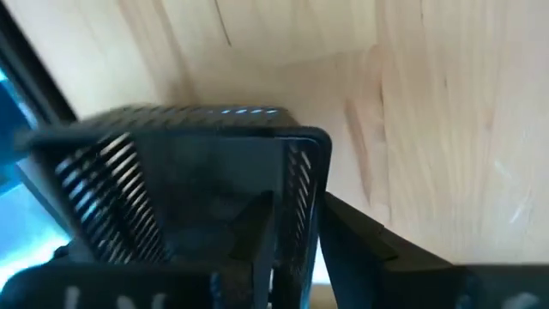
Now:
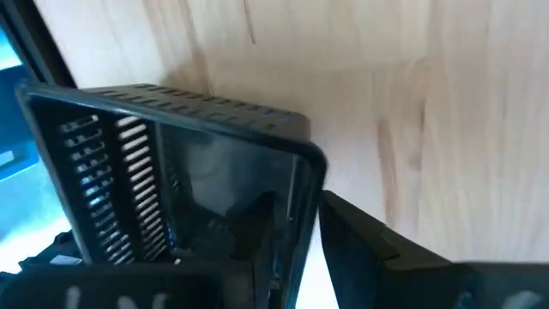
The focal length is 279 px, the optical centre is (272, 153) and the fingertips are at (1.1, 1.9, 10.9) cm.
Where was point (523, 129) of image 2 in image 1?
[463, 96]
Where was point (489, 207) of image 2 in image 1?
[445, 163]
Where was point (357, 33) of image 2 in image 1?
[318, 28]
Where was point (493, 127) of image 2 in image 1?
[440, 97]
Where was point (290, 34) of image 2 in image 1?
[260, 34]
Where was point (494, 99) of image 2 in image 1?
[437, 74]
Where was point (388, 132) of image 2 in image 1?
[354, 110]
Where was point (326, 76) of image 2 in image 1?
[296, 68]
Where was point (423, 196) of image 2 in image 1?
[391, 163]
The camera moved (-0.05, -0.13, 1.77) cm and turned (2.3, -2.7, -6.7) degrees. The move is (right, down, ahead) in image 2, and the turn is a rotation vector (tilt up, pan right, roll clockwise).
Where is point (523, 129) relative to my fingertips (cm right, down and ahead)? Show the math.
In image 1: (463, 96)
Lens distortion: small
Without the rotation = (463, 96) rotated by (-2.3, 2.7, 6.7) degrees = (487, 130)
Parallax in x = 487 - 523 = -36 px
Pixels from centre = 487 - 272 = 215 px
Depth = (focal length · move right - pixels from centre · move ahead) / parallax = (279 · (-0.05) - 215 · 1.77) / (-36) = (-13.95 - 380.55) / (-36) = -394.5 / (-36) = 11.0 cm
Right of the camera = (x - centre x) · depth / focal length = (523 - 272) · 11.0 / 279 = 9.9 cm
Down from the camera = (y - centre y) · depth / focal length = (129 - 153) · 11.0 / 279 = -0.9 cm
From the fingertips = (right, down, depth) - fingertips = (9.9, -0.9, 11.0) - (1.1, 1.9, 10.9) = (8.8, -2.8, 0.1) cm
If I closed now, would that point be between the fingertips? no
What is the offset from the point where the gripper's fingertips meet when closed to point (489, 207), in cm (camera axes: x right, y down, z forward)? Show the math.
In image 1: (445, 163)
Lens distortion: small
Without the rotation = (445, 163) rotated by (-2.3, 2.7, 6.7) degrees = (461, 196)
Parallax in x = 461 - 489 = -28 px
Pixels from centre = 461 - 272 = 189 px
Depth = (focal length · move right - pixels from centre · move ahead) / parallax = (279 · (-0.05) - 189 · 1.77) / (-28) = (-13.95 - 334.53) / (-28) = -348.48 / (-28) = 12.4 cm
Right of the camera ≈ 9.8 cm
Down from the camera ≈ 2.4 cm
From the fingertips = (right, down, depth) - fingertips = (9.8, 2.4, 12.4) - (1.1, 1.9, 10.9) = (8.7, 0.5, 1.5) cm
If I closed now, would that point be between the fingertips? no
